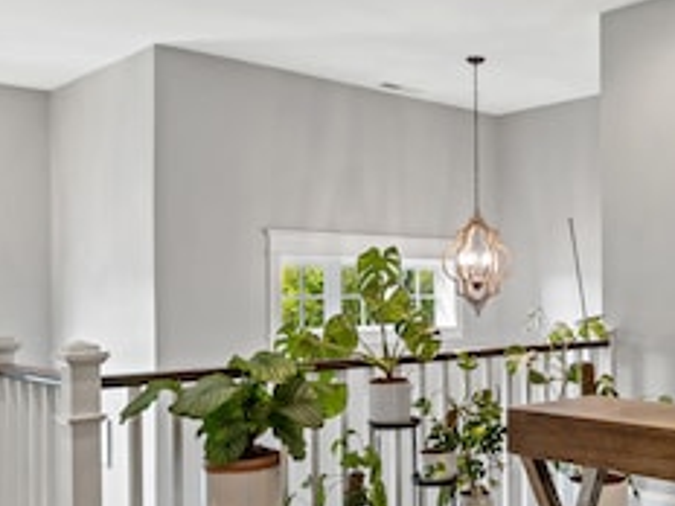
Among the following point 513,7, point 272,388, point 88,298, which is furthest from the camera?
point 88,298

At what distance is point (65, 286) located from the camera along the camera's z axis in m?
6.57

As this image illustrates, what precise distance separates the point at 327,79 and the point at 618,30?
2314 mm

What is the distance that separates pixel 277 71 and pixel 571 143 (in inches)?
90.3

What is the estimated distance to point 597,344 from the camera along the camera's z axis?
14.2 ft

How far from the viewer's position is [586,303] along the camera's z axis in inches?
249

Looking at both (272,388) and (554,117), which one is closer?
(272,388)

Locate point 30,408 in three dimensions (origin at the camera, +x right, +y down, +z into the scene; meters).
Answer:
(-1.07, 0.57, 3.37)

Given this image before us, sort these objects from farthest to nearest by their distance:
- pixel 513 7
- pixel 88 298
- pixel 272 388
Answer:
pixel 88 298
pixel 513 7
pixel 272 388

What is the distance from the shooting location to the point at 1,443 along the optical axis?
3639 millimetres

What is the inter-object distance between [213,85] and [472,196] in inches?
91.7

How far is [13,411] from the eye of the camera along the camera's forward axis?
3.55 meters

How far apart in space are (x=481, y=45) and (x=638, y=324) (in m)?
2.03

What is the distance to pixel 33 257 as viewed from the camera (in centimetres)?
674

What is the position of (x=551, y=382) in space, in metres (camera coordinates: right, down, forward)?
(1.07, 0.64, 4.15)

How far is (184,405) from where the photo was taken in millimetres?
2852

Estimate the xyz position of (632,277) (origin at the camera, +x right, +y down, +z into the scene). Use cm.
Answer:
(159, 13, 443)

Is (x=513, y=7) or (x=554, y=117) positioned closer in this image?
(x=513, y=7)

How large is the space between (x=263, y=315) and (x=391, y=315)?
2611mm

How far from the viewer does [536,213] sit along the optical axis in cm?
685

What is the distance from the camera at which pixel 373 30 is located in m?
5.15

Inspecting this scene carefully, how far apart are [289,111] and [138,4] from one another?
1.48 meters
